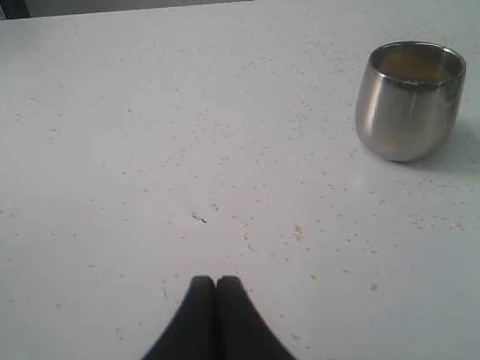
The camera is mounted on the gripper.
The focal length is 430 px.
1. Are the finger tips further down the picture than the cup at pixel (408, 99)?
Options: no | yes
yes
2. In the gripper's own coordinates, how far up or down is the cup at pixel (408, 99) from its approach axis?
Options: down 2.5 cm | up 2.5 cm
up 2.5 cm
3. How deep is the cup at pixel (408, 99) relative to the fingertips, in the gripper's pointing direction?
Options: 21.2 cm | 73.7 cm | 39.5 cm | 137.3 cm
21.2 cm
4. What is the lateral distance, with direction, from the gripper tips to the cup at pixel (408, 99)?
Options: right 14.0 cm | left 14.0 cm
right 14.0 cm
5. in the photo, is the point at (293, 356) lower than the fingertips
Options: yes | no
yes
